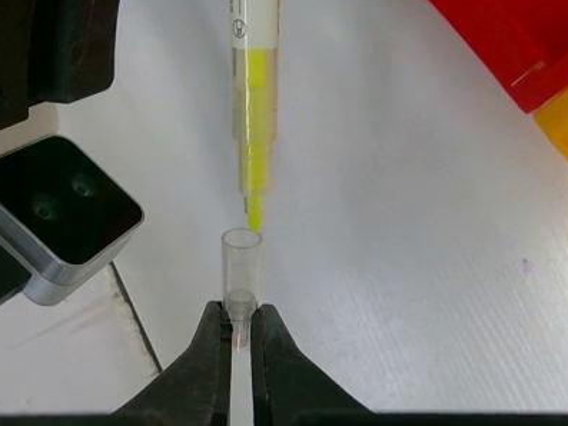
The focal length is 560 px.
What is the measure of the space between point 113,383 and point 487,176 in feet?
1.021

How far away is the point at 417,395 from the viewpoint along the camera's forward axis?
338mm

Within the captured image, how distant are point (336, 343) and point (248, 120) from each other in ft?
0.865

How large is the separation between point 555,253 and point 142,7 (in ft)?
0.976

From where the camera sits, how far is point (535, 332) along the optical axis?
1.010 ft

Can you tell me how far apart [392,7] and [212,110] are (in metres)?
0.128

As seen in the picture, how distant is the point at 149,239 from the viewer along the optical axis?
0.402m

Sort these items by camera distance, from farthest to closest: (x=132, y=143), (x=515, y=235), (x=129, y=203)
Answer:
(x=132, y=143), (x=515, y=235), (x=129, y=203)

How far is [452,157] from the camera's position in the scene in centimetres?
31.3

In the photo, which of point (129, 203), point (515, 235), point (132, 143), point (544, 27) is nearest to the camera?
point (129, 203)

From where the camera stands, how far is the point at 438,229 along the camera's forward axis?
0.321 metres

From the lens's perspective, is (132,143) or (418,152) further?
(132,143)

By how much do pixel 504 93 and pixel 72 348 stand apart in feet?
1.189

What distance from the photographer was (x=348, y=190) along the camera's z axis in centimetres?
33.9

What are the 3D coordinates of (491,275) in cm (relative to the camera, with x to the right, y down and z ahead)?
(11.3, 3.4, 31.3)

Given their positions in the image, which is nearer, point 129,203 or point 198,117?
point 129,203

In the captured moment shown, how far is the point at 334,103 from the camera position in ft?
1.101

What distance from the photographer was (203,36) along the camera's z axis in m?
0.364

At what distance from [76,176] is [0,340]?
378mm

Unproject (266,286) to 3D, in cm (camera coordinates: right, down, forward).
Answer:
(-1.2, 4.8, 37.0)

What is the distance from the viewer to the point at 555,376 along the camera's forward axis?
30.7cm

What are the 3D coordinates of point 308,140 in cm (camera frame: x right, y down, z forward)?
(1.4, -4.4, 34.5)

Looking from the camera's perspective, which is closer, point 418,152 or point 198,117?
point 418,152
